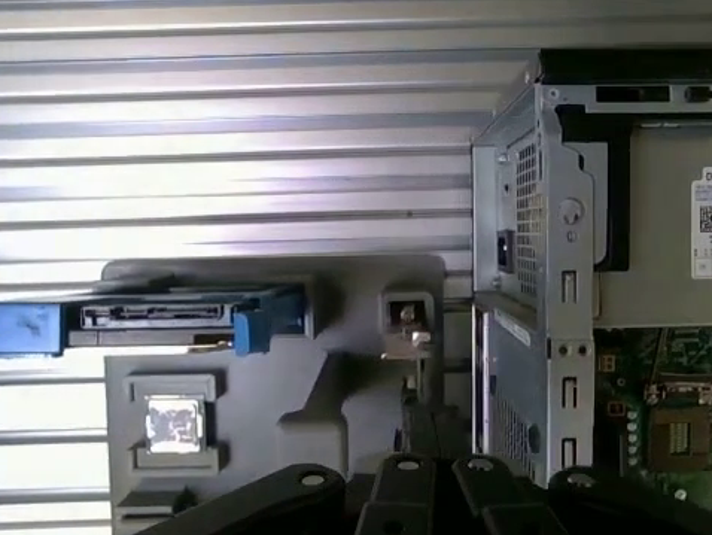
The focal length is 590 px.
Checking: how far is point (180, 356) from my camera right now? about 37.7 centimetres
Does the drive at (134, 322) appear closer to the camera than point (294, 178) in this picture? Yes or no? yes
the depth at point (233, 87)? about 37.6 centimetres
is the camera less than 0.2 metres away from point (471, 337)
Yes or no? no
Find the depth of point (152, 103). about 37.9 centimetres
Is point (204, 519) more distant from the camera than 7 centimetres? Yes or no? yes
